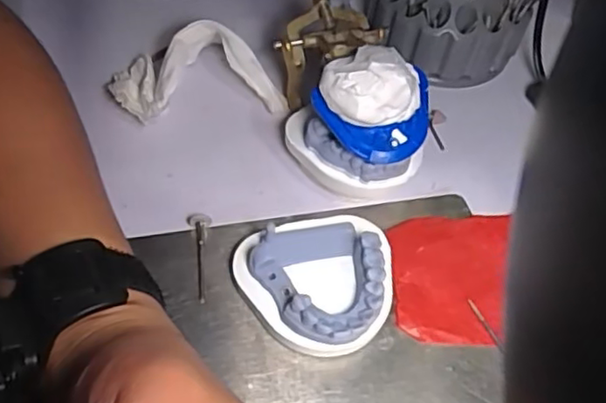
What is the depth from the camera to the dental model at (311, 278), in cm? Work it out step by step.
Edge pixels: (233, 281), (392, 281)
Actual span parallel to the image plane ≈ 7.9 cm
Apparent span = 392 - 233 = 159 px
Focal length ≈ 610 px
Distance from the camera = focal length · actual span / apparent span = 610 · 7.9 / 159 = 30.3 cm
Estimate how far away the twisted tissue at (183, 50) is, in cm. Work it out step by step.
Edge pixels: (106, 87), (270, 78)
Actual span parallel to the image plane ≈ 10.9 cm
Apparent span = √((270 - 106)² + (87 - 78)²) = 164 px
Distance from the camera = focal length · actual span / apparent span = 610 · 10.9 / 164 = 40.5 cm
